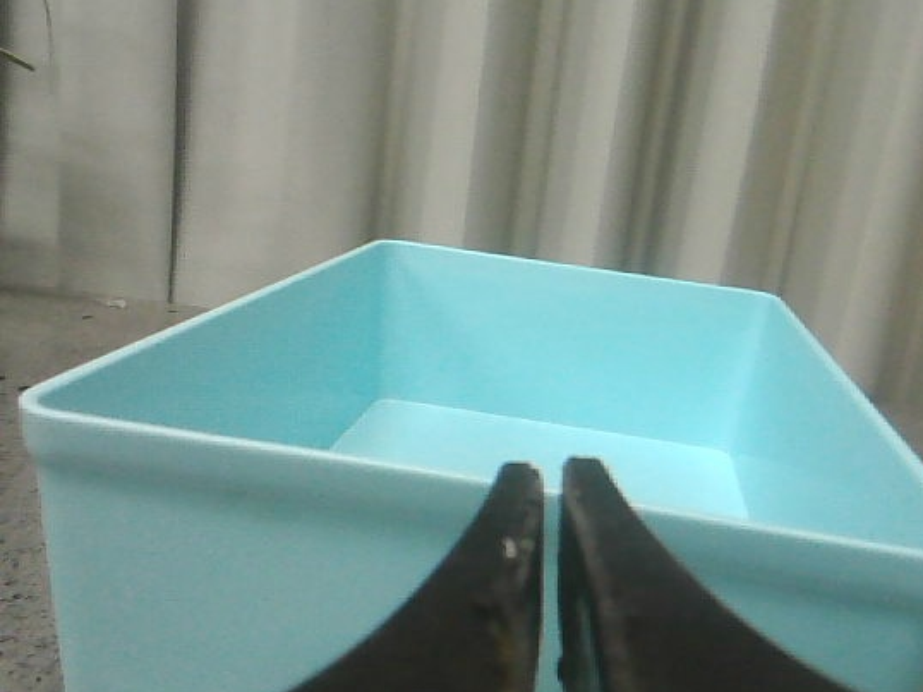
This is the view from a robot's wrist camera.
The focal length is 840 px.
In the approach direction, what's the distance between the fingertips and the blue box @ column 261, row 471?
85 mm

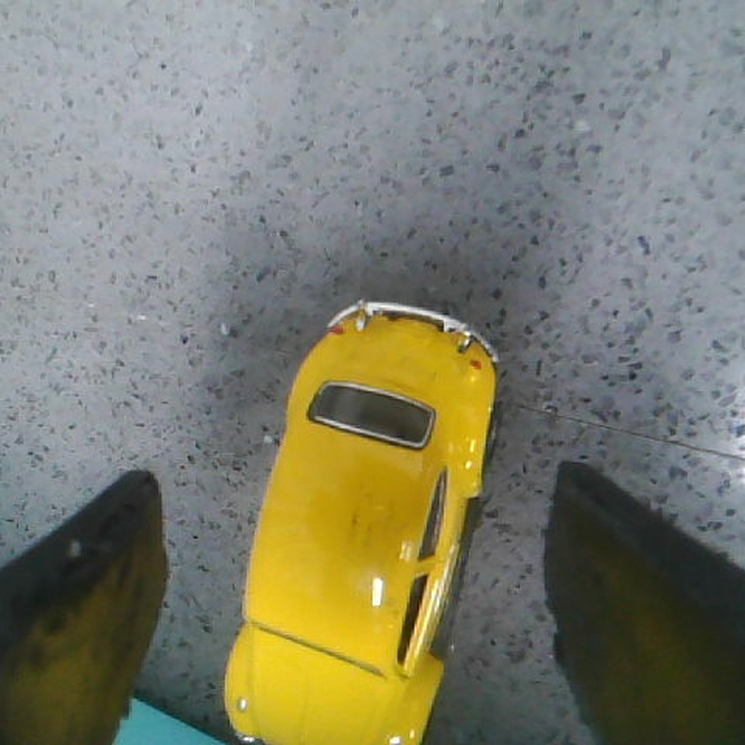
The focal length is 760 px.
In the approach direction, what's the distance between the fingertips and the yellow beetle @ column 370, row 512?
34 mm

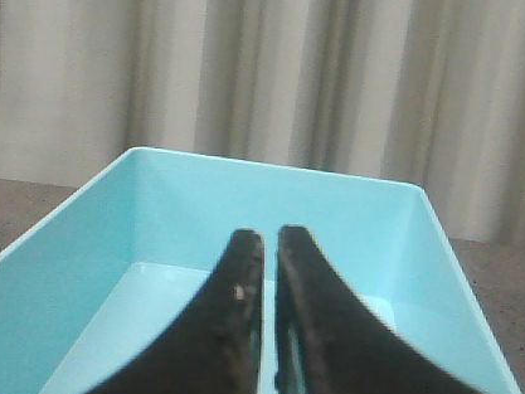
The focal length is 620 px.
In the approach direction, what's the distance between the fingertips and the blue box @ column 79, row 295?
240 mm

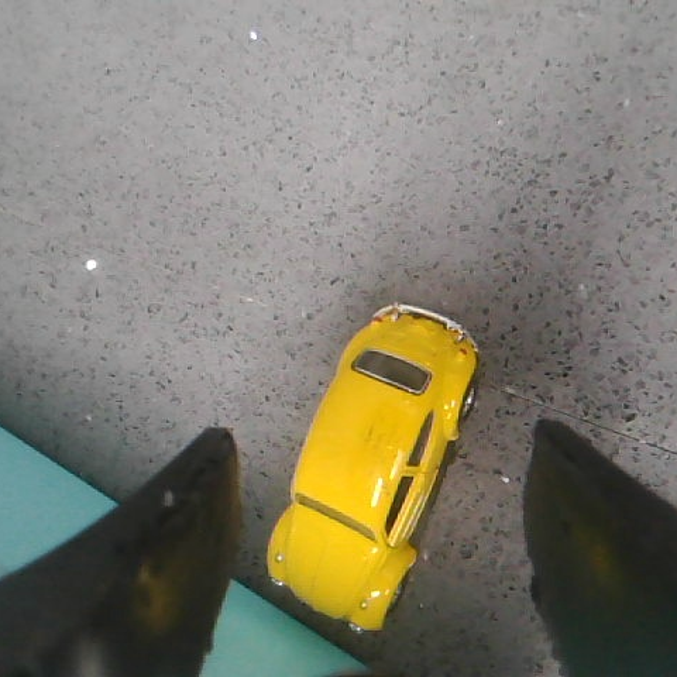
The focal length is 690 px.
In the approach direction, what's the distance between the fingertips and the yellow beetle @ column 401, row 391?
104 mm

